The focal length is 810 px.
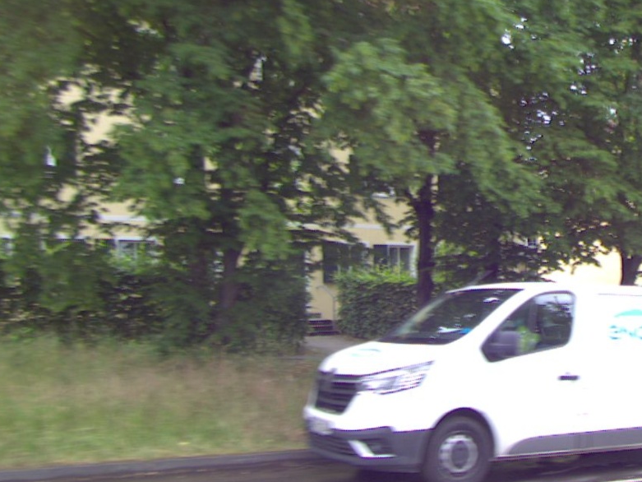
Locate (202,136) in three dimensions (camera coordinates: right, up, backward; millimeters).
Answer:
(-1268, 1108, -9632)

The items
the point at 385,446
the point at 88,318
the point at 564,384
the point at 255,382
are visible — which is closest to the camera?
the point at 385,446

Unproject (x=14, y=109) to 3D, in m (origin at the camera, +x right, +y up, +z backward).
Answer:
(-3.11, 1.28, -9.34)

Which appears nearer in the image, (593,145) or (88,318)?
(593,145)

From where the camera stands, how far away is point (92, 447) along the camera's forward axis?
8662mm

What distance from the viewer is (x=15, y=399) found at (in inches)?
372

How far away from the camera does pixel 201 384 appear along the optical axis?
1076 centimetres

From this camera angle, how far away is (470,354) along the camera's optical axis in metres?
7.24

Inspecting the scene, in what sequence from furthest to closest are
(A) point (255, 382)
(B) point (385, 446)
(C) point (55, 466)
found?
(A) point (255, 382), (C) point (55, 466), (B) point (385, 446)

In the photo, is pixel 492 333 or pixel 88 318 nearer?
pixel 492 333

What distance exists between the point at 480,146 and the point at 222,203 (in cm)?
409

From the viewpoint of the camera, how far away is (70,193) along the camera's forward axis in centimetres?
1279

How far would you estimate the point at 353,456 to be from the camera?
7123 mm

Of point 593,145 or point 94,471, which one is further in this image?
point 593,145

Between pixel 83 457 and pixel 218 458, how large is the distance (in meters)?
1.28

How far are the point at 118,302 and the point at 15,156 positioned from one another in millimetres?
9239

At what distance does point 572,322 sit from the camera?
7717mm

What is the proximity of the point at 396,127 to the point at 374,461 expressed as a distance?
347 centimetres

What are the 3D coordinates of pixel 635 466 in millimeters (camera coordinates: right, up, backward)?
(3260, -2239, -7861)

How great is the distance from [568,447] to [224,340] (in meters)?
7.17

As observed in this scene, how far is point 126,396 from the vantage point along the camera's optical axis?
32.6 feet

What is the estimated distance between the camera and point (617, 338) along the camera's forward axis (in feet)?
25.9

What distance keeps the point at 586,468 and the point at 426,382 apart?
2.19 metres
